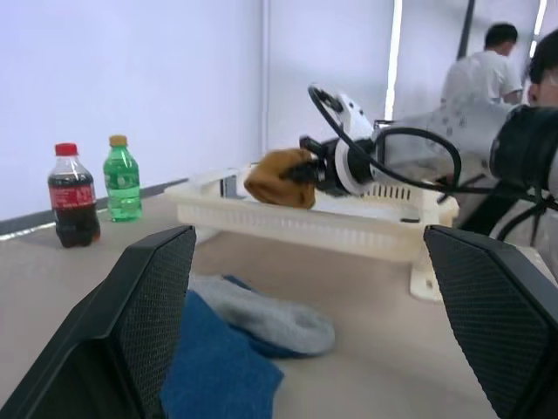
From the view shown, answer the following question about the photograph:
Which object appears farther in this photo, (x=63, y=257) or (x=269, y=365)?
(x=63, y=257)

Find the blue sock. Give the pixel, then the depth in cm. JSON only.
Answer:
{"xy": [217, 367], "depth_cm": 25.4}

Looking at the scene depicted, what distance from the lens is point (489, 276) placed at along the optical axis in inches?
2.82

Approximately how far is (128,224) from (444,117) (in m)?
0.56

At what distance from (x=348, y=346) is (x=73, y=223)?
0.44 meters

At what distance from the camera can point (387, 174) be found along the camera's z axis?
1.103 ft

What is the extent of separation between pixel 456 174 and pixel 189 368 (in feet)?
0.90

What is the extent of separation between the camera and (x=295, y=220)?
1.272 ft

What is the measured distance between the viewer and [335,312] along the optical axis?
0.37 m

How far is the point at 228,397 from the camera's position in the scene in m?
0.23

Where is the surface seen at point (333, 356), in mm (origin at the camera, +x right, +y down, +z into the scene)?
(49, 125, 300)

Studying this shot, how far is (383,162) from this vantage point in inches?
13.98

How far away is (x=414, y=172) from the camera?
1.119ft

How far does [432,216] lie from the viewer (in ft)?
1.19

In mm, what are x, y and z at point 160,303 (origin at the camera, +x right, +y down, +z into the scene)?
(-25, 19, 74)

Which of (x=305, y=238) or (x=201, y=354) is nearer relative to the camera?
(x=201, y=354)

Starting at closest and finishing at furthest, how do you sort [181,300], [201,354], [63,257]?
1. [181,300]
2. [201,354]
3. [63,257]

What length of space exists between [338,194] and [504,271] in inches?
13.95
